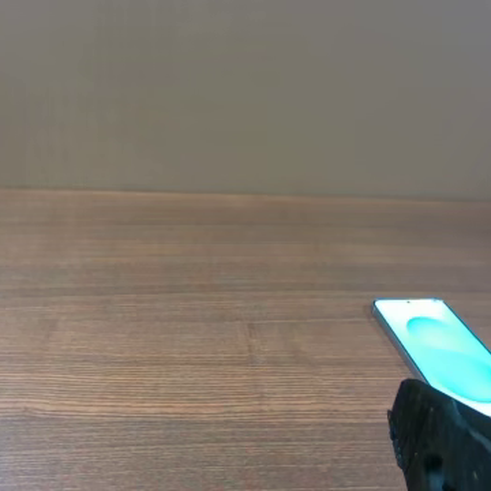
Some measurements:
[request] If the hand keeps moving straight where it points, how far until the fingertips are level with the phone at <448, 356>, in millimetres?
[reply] It's 210 mm.
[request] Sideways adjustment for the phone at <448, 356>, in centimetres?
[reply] Probably 21.6 cm right.
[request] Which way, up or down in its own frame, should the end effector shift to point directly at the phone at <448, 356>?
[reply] Move the gripper down.
